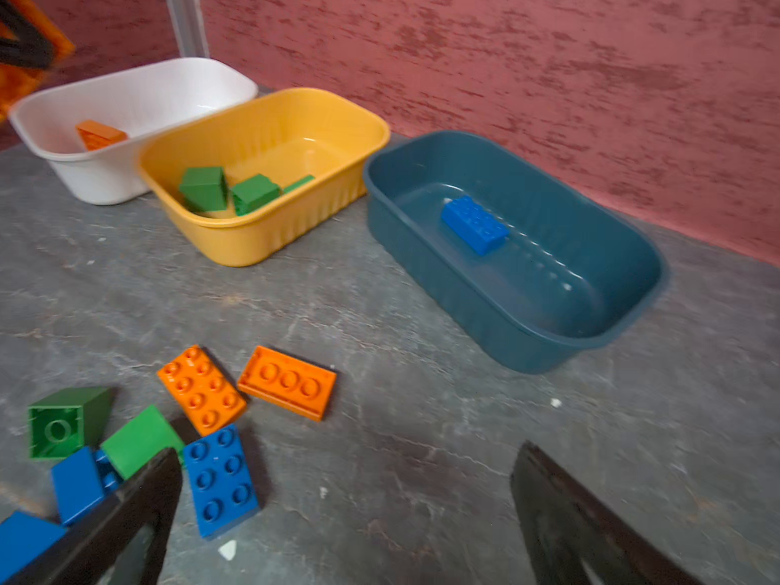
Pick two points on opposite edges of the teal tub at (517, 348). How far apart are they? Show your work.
Actual size ≈ 24.4 cm
Edges: (396, 146), (615, 338)
Apparent size = √((615 - 396)² + (338 - 146)²) = 291 px
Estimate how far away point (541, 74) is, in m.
0.39
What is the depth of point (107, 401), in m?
0.23
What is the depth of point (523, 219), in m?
0.36
